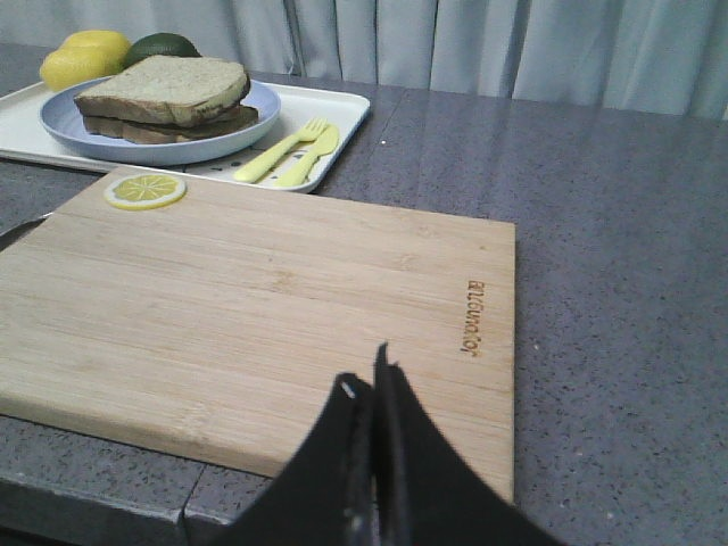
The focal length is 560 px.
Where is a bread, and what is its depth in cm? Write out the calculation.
Position in the image: (183, 91)
Opposite edges: (87, 89), (246, 93)
Apparent span = √((246 - 87)² + (93 - 89)²) = 159 px
Real span ≈ 15.1 cm
Distance from the camera = focal length · real span / apparent span = 560 · 15.1 / 159 = 53.2 cm
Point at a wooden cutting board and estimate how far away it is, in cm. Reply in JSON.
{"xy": [188, 329], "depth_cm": 30.8}
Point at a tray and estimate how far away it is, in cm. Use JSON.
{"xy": [26, 141], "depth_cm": 54.5}
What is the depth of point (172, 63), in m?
0.568
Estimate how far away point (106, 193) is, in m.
0.429
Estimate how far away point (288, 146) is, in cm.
54.3
